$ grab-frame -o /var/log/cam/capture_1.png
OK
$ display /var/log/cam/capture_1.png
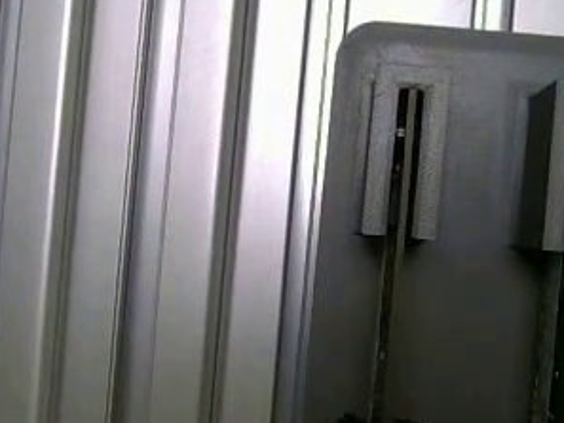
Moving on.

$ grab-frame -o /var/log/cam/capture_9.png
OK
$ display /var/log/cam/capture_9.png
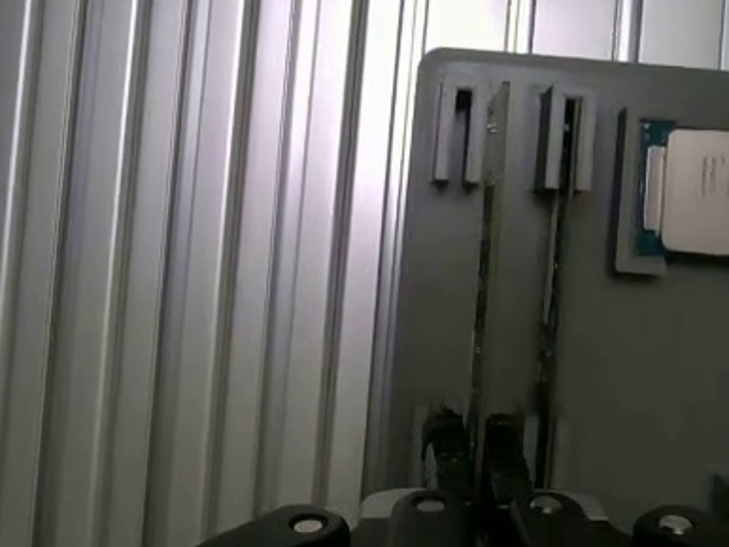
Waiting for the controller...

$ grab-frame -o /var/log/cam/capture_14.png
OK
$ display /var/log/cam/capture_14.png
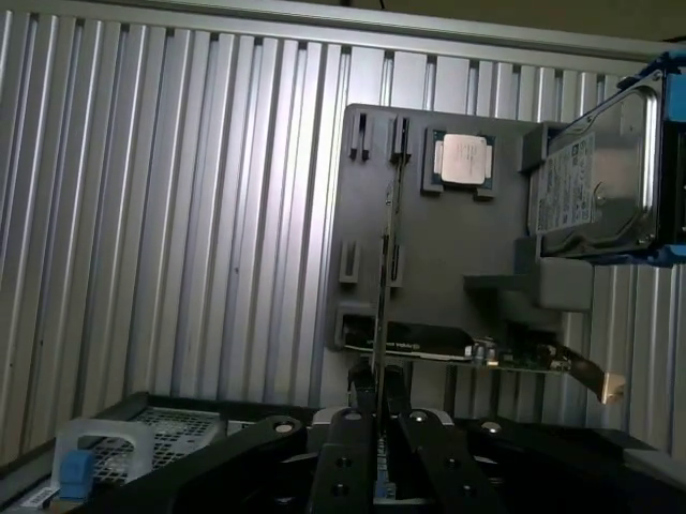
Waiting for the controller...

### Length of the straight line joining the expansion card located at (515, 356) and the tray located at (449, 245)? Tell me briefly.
They're about 10.9 centimetres apart.

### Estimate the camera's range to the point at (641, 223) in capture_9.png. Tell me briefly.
Estimated at 24.9 centimetres.

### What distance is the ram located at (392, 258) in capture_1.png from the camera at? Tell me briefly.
Estimated at 16.3 centimetres.

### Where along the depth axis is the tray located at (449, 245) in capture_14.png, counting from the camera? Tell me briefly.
36.7 centimetres.

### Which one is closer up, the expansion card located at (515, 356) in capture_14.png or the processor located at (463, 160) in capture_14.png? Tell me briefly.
The expansion card, I think.

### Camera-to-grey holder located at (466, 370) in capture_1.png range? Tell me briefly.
Its depth is about 17.0 centimetres.

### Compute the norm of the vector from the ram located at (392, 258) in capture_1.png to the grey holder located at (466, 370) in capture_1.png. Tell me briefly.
I'd say 3.3 centimetres.

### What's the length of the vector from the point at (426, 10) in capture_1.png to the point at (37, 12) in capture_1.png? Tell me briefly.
They're about 9.5 centimetres apart.

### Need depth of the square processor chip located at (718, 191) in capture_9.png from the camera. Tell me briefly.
Estimated at 24.3 centimetres.

